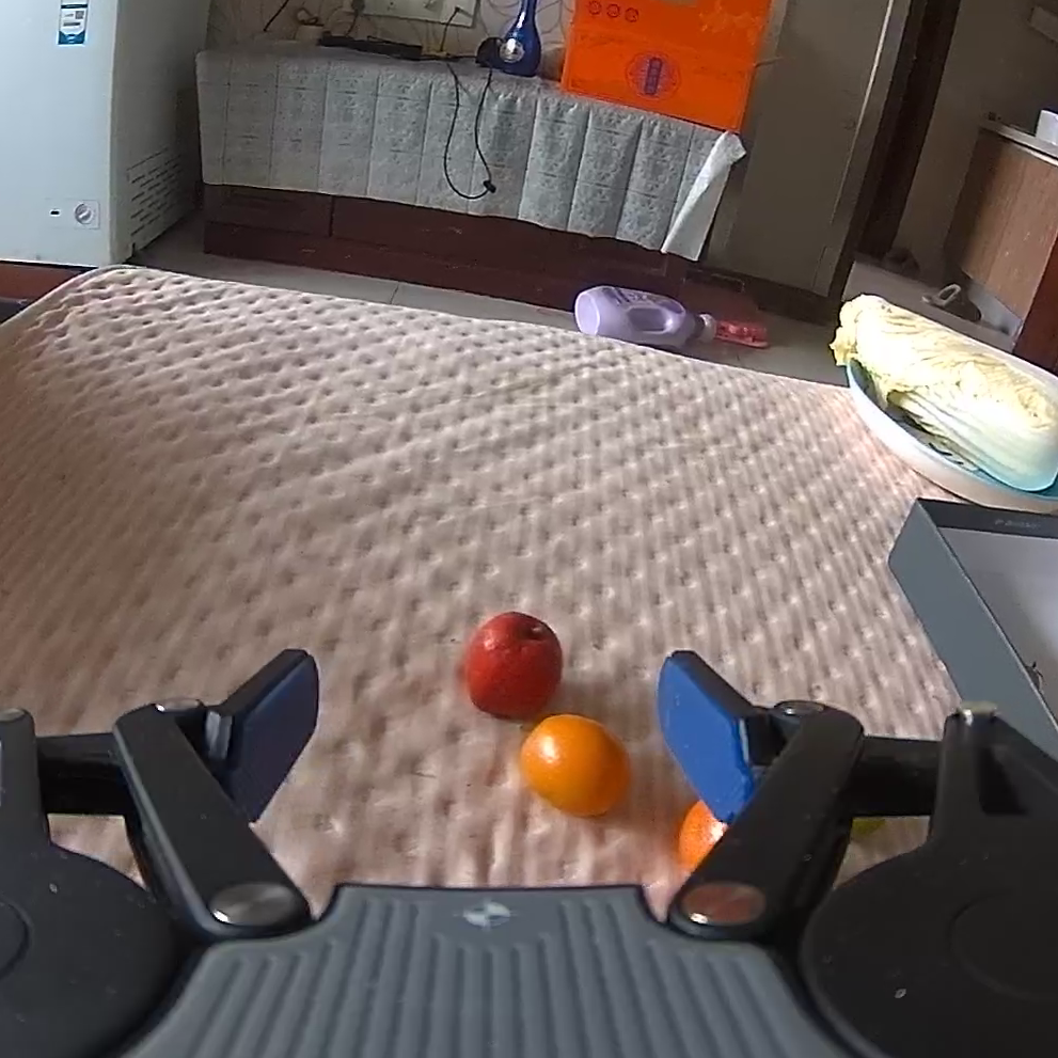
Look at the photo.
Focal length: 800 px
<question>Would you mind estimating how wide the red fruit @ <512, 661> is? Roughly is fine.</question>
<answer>That'd be about 33 mm.</answer>
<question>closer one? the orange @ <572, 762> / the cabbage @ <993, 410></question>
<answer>Going with the orange.</answer>
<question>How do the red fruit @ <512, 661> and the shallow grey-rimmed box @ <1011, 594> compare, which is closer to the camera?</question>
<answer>the red fruit</answer>
